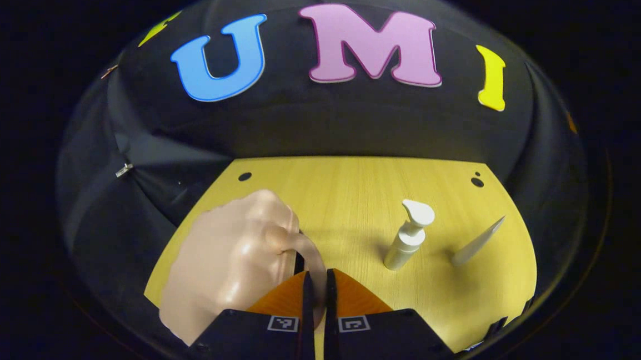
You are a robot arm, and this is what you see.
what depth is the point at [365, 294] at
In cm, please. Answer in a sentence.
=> From the viewpoint of this photo, the point at [365, 294] is 9.1 cm away.
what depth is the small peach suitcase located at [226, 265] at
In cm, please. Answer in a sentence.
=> In this image, the depth of the small peach suitcase located at [226, 265] is roughly 12.7 cm.
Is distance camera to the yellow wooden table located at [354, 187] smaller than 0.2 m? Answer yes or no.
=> No.
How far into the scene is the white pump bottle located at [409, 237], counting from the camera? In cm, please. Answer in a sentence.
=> The distance from the camera to the white pump bottle located at [409, 237] is 22.2 cm.
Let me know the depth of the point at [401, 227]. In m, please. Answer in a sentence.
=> The distance between the lens and the point at [401, 227] is 0.239 m.
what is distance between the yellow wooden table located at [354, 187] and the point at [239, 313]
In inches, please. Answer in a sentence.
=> Measured in 3D, the distance from the yellow wooden table located at [354, 187] to the point at [239, 313] is 18.7 in.
